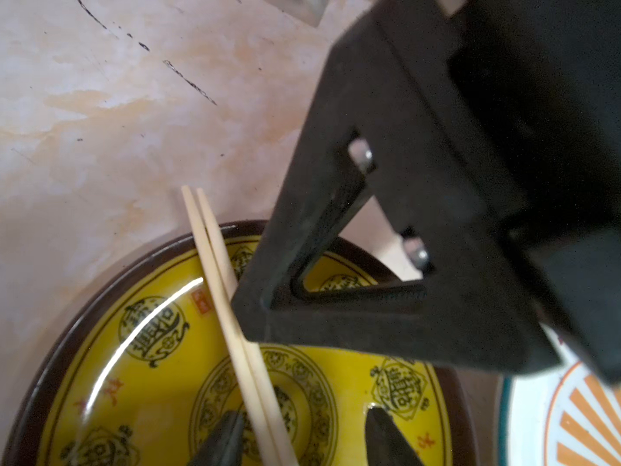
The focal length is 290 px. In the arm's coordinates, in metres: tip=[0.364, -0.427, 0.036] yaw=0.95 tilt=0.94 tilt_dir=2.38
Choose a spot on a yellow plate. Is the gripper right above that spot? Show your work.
Yellow plate: pixel (151, 407)
Going straight down, the gripper lands at: (294, 422)
Gap right in the image ≈ -0.052 m
Gap up in the image ≈ 0.004 m
Image right, in the arm's axes = (cos(yaw), sin(yaw)) = (cos(0.95), sin(0.95)) = (0.582, 0.813)
Image up, in the arm's axes = (-sin(yaw), cos(yaw)) = (-0.813, 0.582)
Move = gap right × image right + gap up × image up = -0.052 × (0.582, 0.813) + 0.004 × (-0.813, 0.582) = (-0.034, -0.040) m
Goal = tip + move = (0.364, -0.427) + (-0.034, -0.040) = (0.330, -0.467) m
Length of the move = √((-0.034)² + (-0.040)²) = 0.052 m
Lined up (within 0.02 m)? 0.052 ≥ 0.02, so no
